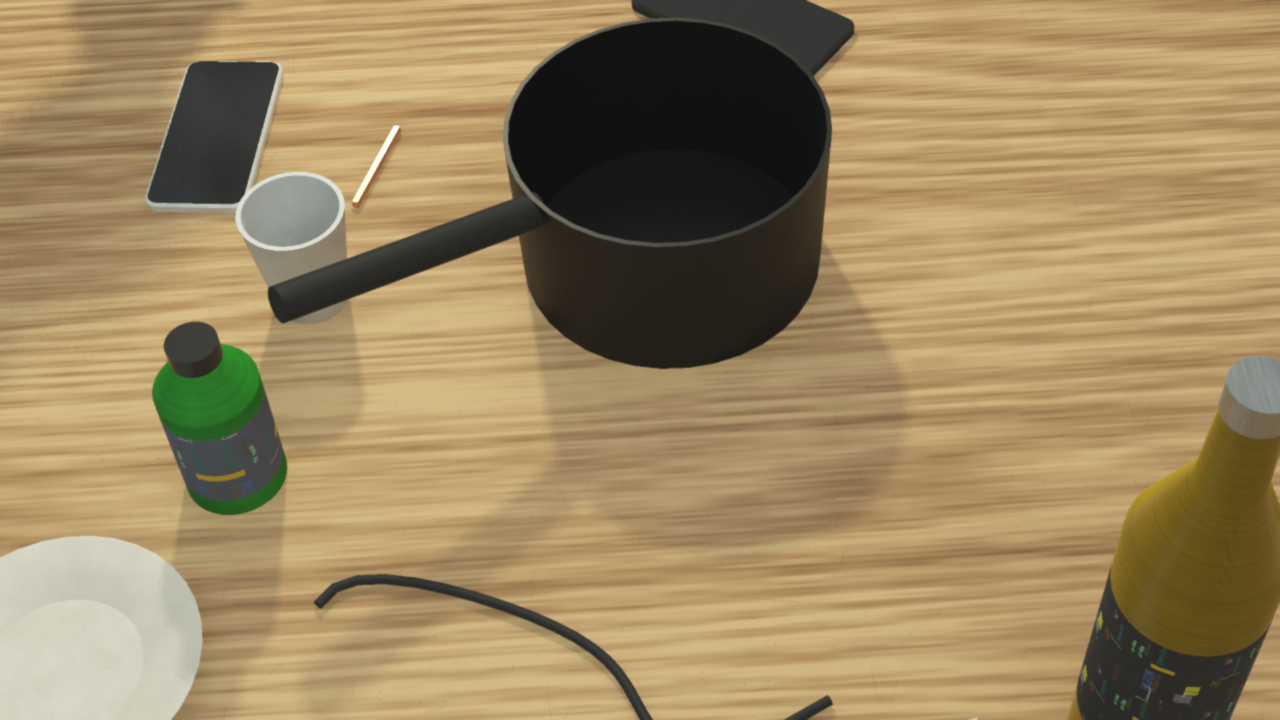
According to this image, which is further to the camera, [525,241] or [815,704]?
[525,241]

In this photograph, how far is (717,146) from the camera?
4.147 ft

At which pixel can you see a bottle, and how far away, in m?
[1194, 572], 0.811 m

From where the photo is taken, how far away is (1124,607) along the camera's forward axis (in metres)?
0.857

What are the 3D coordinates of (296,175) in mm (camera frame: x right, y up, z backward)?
(-215, 115, -1163)

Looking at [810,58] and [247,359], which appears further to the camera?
[810,58]

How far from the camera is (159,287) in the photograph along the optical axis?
1216mm

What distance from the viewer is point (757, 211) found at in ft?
4.047

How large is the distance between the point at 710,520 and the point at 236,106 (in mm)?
482

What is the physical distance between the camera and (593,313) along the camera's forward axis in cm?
113.3

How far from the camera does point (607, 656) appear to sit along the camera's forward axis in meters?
1.022

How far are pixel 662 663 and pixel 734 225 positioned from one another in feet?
1.082

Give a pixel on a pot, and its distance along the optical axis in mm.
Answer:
[643, 173], 1260 mm

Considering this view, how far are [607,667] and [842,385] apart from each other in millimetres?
243

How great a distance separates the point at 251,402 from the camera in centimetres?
104.4

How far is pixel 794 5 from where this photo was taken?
135.8 centimetres

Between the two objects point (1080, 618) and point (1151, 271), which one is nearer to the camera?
point (1080, 618)

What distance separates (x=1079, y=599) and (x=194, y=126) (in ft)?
2.242

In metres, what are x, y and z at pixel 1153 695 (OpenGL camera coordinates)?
(0.243, -0.159, -0.881)
